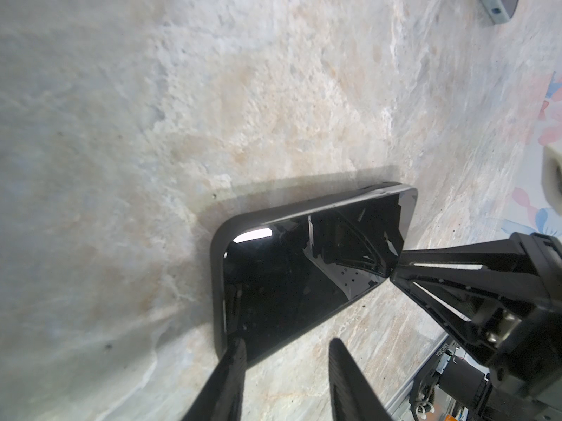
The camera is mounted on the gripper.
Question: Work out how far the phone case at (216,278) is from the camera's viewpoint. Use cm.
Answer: 8.9 cm

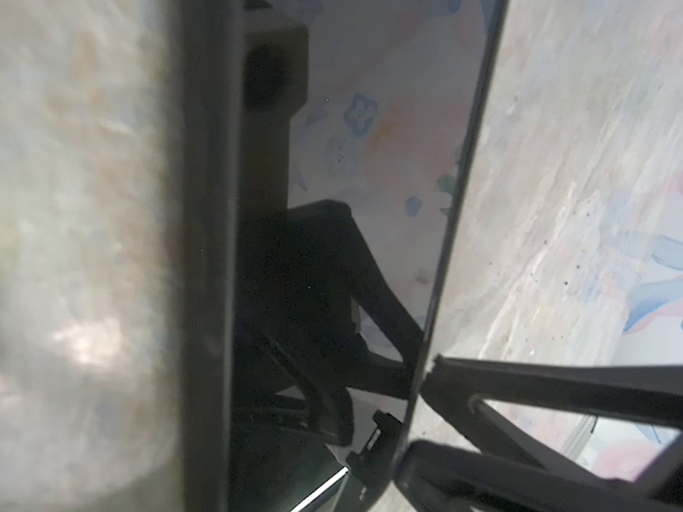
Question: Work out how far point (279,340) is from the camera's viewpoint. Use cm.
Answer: 9.3 cm

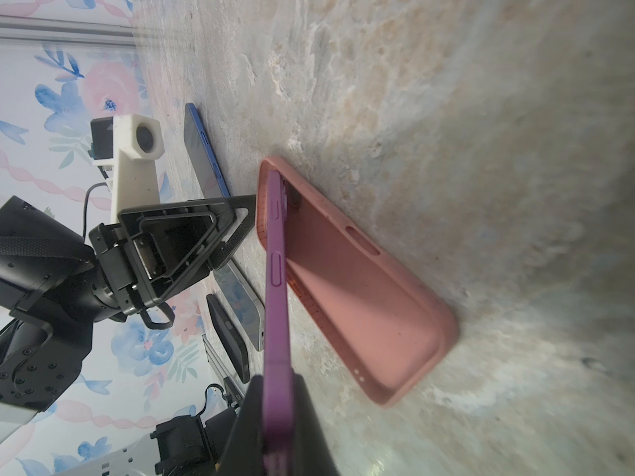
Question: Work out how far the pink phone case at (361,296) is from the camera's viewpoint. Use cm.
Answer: 14.7 cm

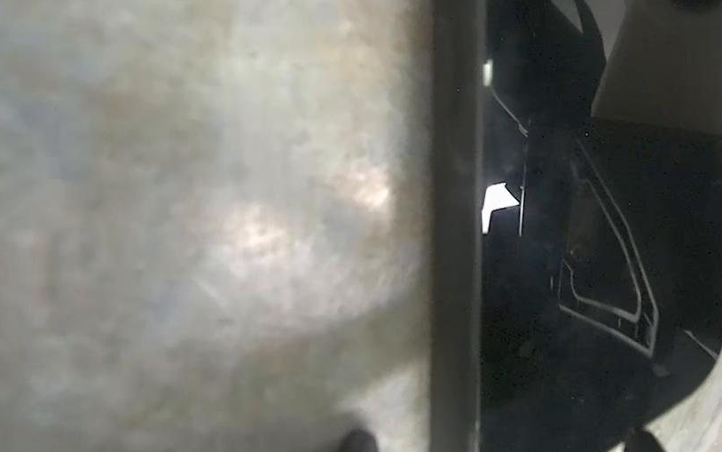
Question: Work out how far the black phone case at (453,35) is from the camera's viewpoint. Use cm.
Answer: 7.7 cm

